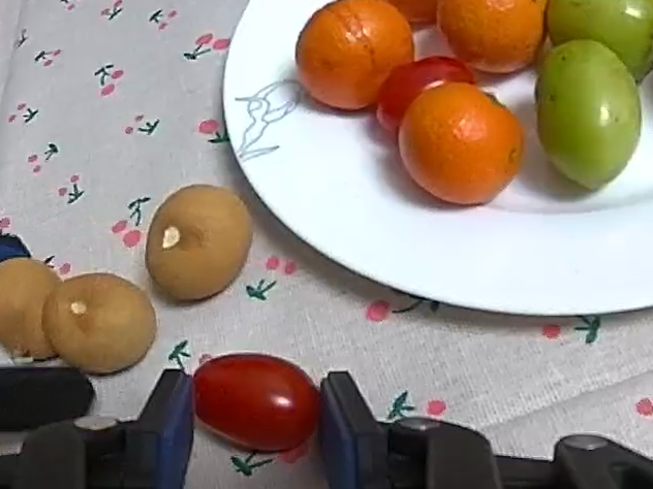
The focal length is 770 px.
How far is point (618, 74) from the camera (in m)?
0.162
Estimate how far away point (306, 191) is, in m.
0.199
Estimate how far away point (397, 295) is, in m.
0.184
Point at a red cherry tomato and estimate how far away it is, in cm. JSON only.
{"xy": [259, 401], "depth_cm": 14.8}
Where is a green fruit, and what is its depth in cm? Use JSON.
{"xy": [586, 90], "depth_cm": 16.3}
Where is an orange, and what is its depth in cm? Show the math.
Location: (460, 136)
Edge pixels: (411, 104), (507, 183)
Apparent span = √((507 − 411)² + (183 − 104)²) = 124 px
Physical span ≈ 3.0 cm
Depth = focal length × physical span / apparent span = 770 × 3.0 / 124 = 18.6 cm
